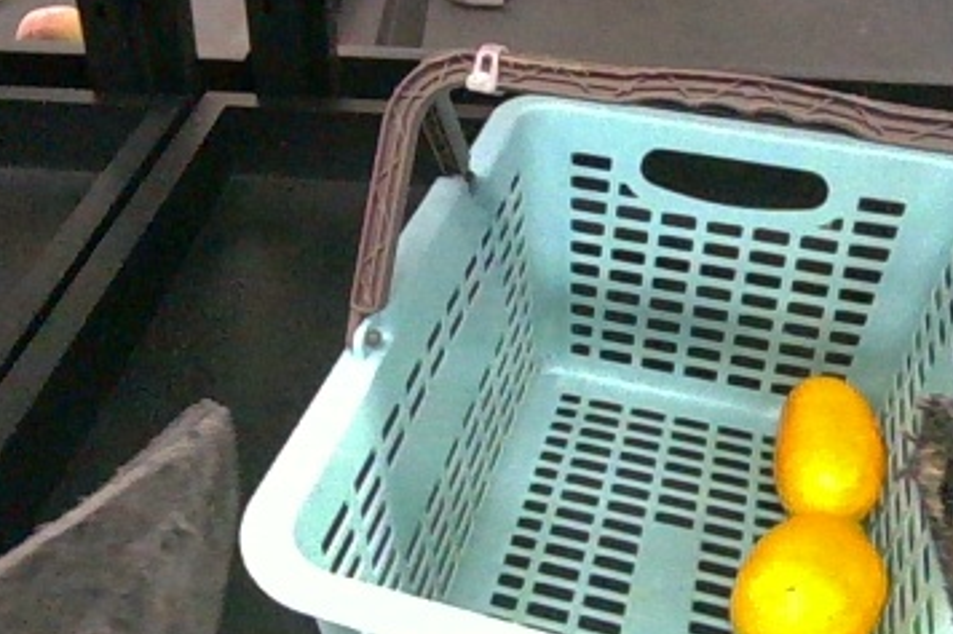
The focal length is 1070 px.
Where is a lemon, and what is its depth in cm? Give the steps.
Position in the image: (831, 442)
Edge pixels: (778, 441), (887, 454)
Span in the image = sqrt((887 - 778)^2 + (454 - 441)^2) = 110 px
True span ≈ 5.7 cm
Distance = focal length * true span / span in the image = 1070 * 5.7 / 110 = 55.4 cm
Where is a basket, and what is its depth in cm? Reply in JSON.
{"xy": [410, 432], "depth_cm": 48.5}
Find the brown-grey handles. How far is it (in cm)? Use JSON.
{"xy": [756, 105], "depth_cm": 40.0}
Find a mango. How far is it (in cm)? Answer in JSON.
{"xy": [809, 595], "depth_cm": 50.8}
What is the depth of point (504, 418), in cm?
64.0
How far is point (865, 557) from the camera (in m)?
0.525
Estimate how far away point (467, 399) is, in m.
0.566
